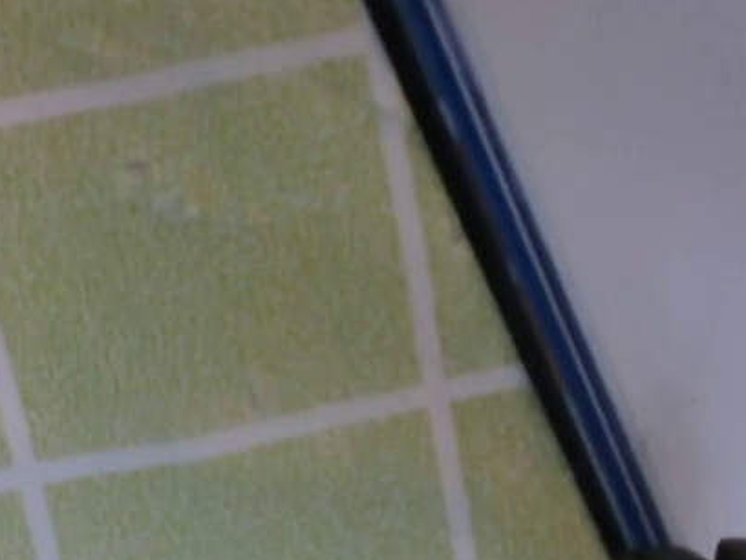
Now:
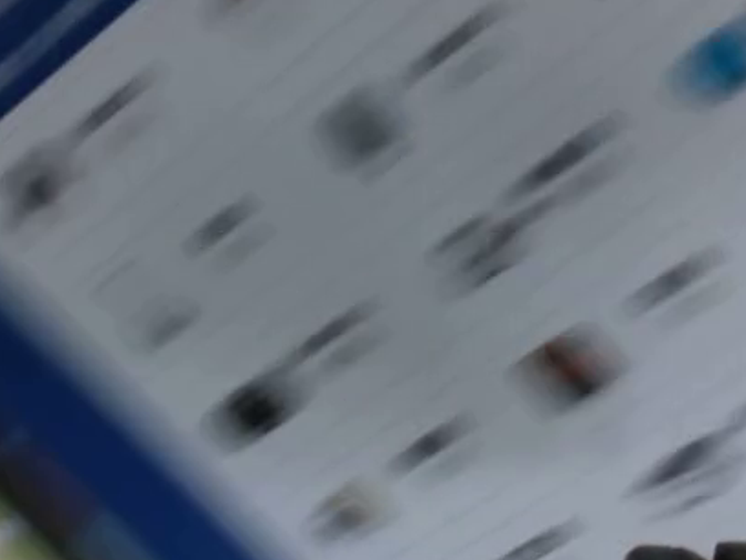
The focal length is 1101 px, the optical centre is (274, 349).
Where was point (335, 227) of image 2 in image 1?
out of view
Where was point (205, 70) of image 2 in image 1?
out of view
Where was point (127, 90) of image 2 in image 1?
out of view
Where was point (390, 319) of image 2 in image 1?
out of view
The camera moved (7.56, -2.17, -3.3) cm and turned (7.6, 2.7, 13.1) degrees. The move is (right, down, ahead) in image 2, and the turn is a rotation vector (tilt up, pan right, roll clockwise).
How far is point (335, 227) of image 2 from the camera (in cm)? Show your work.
In image 1: out of view, so can't triangulate
Estimated depth: about 18.1 cm
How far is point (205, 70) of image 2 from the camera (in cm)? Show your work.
In image 1: out of view, so can't triangulate
Estimated depth: about 18.0 cm
